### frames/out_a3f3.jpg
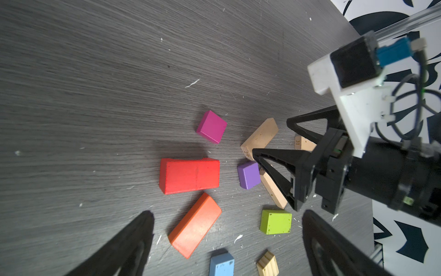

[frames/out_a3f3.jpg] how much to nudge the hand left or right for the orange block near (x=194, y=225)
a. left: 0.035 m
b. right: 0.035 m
a. left: 0.035 m
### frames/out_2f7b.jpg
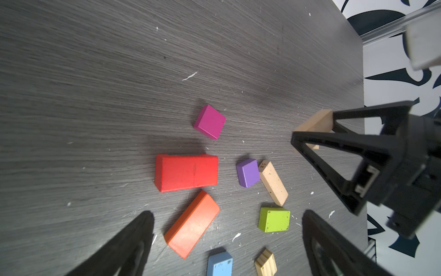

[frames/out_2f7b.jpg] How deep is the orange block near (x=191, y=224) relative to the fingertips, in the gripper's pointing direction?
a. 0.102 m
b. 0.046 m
b. 0.046 m
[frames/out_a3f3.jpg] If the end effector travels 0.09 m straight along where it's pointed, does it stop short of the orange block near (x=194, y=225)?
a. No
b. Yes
a. No
